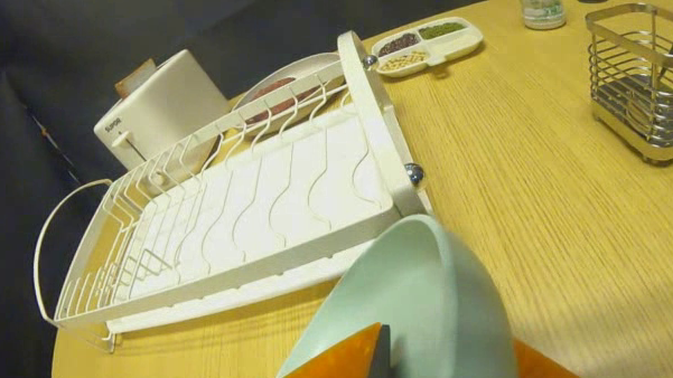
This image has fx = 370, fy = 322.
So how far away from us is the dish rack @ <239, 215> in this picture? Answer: 37.4 cm or so.
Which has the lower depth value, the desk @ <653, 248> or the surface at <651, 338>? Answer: the surface at <651, 338>
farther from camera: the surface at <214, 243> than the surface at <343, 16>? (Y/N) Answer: N.
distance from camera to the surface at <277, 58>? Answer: Depth: 74.0 cm.
